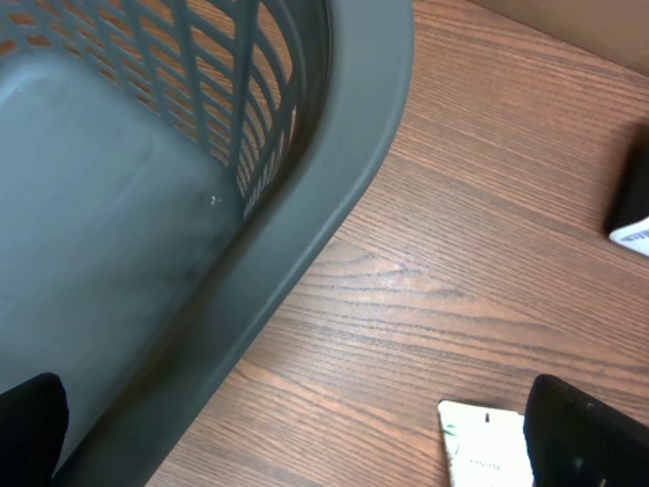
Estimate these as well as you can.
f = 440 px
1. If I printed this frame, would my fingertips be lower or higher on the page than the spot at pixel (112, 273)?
Lower
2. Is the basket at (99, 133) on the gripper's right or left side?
Left
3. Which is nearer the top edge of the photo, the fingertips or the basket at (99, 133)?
The basket at (99, 133)
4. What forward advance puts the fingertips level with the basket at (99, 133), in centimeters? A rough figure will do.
30 cm
